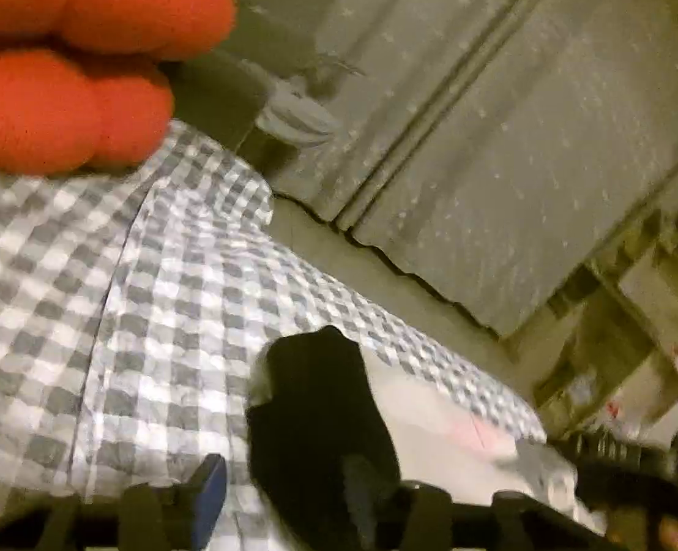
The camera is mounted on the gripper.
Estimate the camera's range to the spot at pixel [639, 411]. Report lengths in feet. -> 5.6 feet
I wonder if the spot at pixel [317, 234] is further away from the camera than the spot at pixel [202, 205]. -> Yes
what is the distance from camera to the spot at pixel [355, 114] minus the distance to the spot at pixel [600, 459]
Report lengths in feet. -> 5.1 feet
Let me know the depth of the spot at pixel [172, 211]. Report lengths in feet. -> 1.3 feet
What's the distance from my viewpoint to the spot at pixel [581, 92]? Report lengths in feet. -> 5.9 feet
